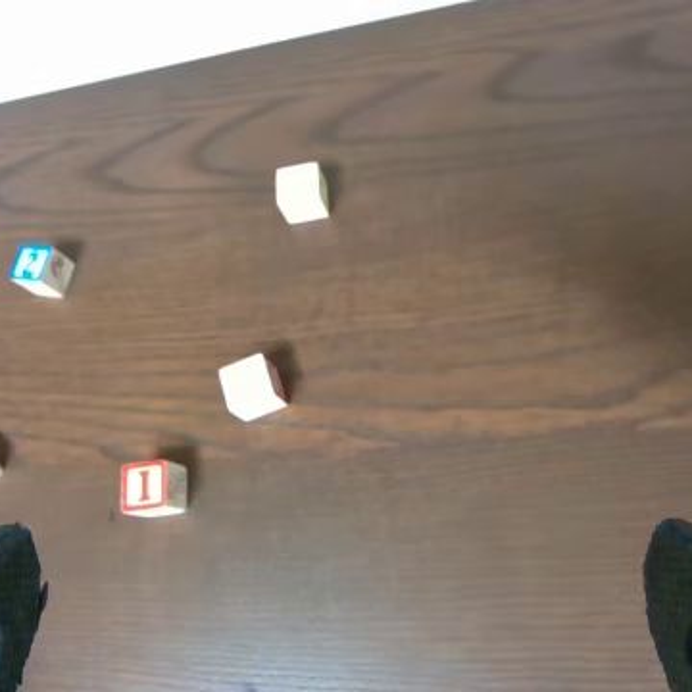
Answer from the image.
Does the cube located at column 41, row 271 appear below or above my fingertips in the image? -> Above.
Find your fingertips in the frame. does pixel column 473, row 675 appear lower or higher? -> Lower.
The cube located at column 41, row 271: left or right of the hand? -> Left.
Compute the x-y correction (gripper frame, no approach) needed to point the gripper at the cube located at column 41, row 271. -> Left 22.0 cm, then down 7.3 cm.
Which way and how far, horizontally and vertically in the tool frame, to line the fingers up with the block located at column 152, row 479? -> Left 11.2 cm, then down 16.4 cm.
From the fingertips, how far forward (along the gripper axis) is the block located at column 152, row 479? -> ~24.1 cm.
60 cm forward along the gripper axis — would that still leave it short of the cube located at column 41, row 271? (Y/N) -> N.
